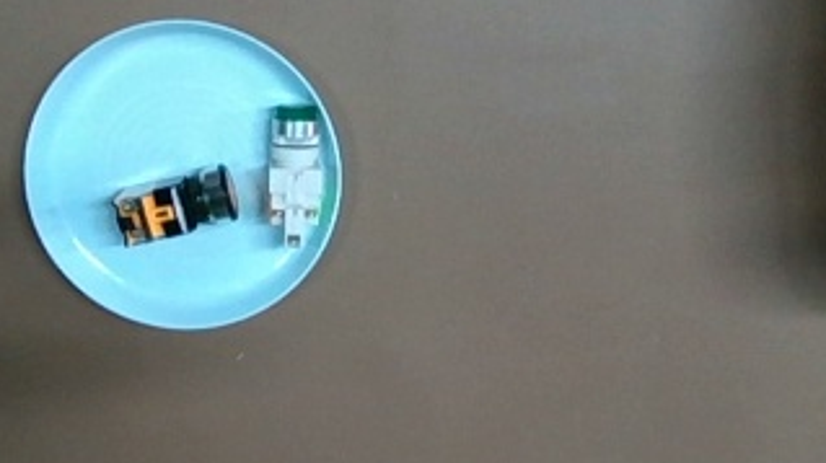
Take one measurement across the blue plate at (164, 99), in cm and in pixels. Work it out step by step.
Real size ≈ 18.3 cm
Edge pixels: (182, 21), (182, 327)
Size in the image = 327 - 21 = 306 px
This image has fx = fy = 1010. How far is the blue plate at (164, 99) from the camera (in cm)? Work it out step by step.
Depth = focal length × real size / size in the image = 1010 × 18.3 / 306 = 60.4 cm
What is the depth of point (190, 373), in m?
0.635
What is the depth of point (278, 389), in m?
0.638
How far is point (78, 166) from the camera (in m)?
0.598
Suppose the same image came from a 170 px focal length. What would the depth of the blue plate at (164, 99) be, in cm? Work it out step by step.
Depth = focal length × real size / size in the image = 170 × 18.3 / 306 = 10.2 cm
